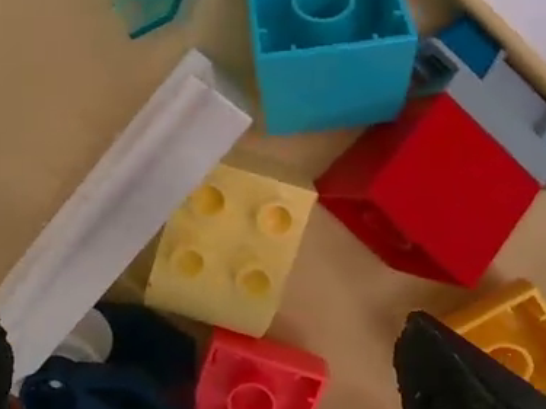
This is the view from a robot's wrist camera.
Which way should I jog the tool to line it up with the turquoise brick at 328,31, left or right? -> Right.
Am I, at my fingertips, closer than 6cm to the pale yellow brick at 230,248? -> Yes.
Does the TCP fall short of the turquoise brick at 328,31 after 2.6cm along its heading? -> Yes.
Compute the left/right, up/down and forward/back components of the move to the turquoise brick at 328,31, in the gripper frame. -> 2.7cm right, 4.0cm up, 4.8cm forward.
